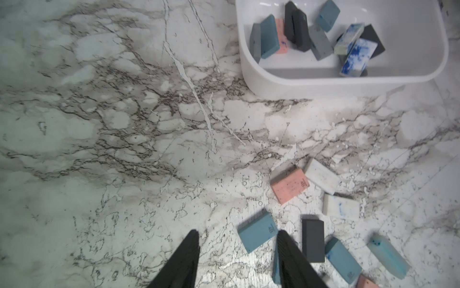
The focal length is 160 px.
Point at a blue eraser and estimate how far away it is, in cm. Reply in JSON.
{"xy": [257, 230], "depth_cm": 18.7}
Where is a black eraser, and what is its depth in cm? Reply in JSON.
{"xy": [313, 240], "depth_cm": 19.3}
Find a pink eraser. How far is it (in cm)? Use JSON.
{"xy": [290, 185], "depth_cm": 19.7}
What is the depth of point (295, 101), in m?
0.221
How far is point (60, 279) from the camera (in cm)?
16.7
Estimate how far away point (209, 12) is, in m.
0.223
